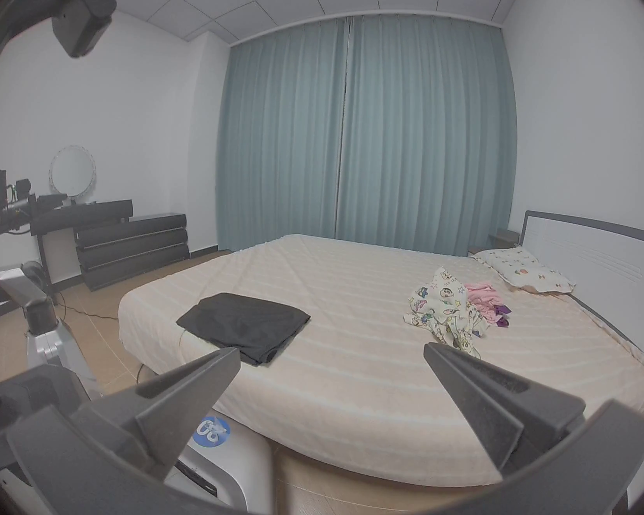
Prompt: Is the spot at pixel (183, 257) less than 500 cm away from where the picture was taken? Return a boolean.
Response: True

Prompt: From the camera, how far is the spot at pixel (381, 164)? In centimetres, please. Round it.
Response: ~172 cm.

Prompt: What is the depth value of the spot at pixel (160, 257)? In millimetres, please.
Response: ~1865 mm.

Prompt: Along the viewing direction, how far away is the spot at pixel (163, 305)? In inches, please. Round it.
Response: ~22 in.

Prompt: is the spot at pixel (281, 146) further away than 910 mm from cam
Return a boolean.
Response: True

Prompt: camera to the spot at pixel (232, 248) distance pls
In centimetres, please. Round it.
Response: ~257 cm.

